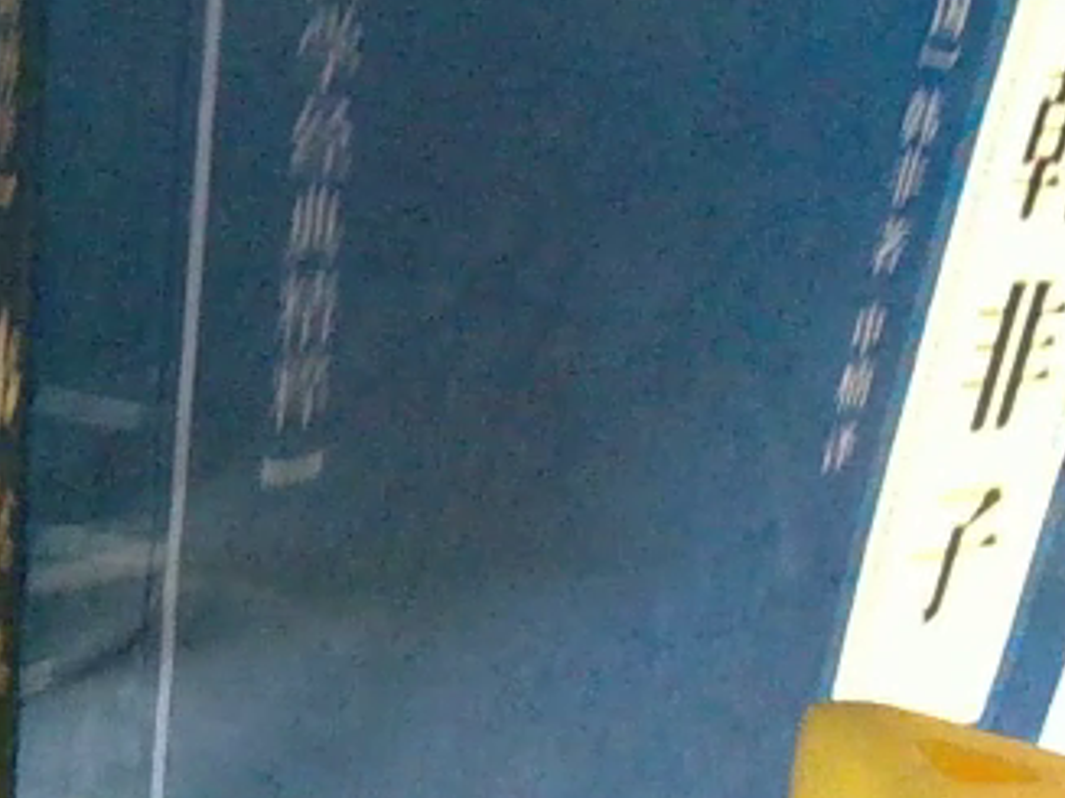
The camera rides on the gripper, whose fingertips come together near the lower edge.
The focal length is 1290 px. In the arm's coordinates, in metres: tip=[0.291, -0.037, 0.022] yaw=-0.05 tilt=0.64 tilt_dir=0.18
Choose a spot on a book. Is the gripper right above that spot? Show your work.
Book: pixel (574, 320)
Going straight down, the gripper lands at: (391, 763)
Error right in the picture: about 0.014 m
Error up in the picture: about 0.032 m
Picture right, in the arm's axes = (cos(yaw), sin(yaw)) = (cos(-0.05), sin(-0.05)) = (0.999, -0.050)
Picture up, in the arm's axes = (-sin(yaw), cos(yaw)) = (0.050, 0.999)
Move = error right * picture right + error up * picture up = 0.014 * (0.999, -0.050) + 0.032 * (0.050, 0.999) = (0.016, 0.031) m
New position = tip + move = (0.291, -0.037) + (0.016, 0.031) = (0.307, -0.006) m
Length of the move = sqrt(0.016^2 + 0.031^2) = 0.035 m
Lined up (within 0.02 m)? 0.035 >= 0.02, so no
